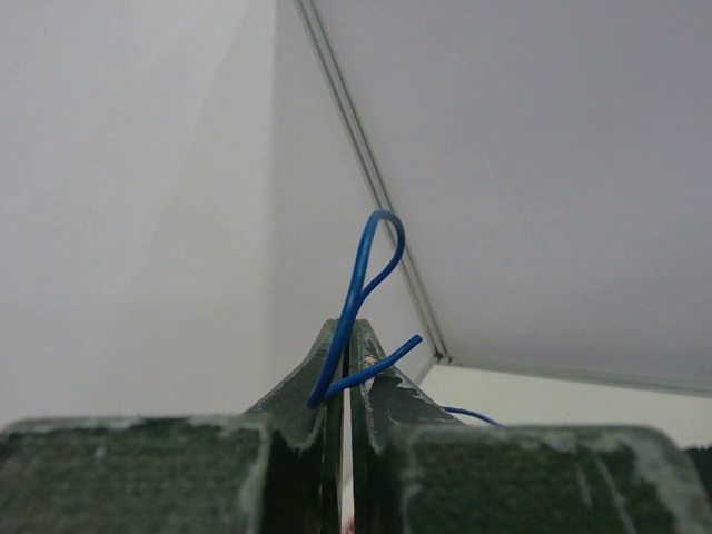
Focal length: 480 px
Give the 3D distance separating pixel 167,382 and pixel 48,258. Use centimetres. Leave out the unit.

22.9

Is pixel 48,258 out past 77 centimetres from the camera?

no

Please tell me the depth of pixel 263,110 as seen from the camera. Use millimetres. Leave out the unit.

816

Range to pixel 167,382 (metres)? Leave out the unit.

0.683

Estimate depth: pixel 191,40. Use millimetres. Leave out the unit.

719

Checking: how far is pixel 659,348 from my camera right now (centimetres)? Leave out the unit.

85.2

